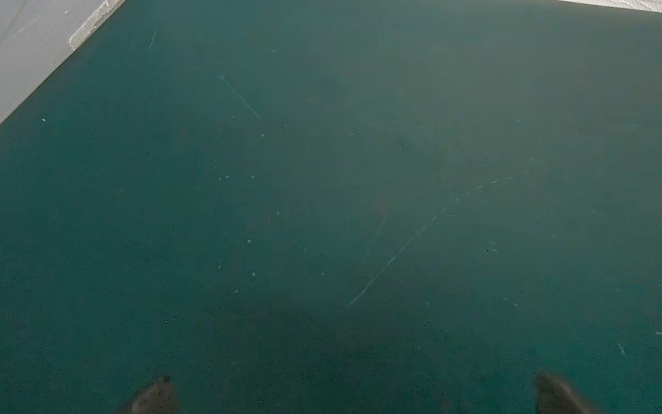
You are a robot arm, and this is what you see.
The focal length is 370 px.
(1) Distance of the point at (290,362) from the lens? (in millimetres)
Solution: roughly 160 mm
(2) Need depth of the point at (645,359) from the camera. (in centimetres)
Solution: roughly 15.2 cm
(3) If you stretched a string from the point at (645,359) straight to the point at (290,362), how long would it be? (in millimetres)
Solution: roughly 155 mm
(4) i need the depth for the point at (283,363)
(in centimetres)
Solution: roughly 16.0 cm
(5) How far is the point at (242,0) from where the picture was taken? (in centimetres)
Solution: roughly 34.5 cm
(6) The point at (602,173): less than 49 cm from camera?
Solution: yes
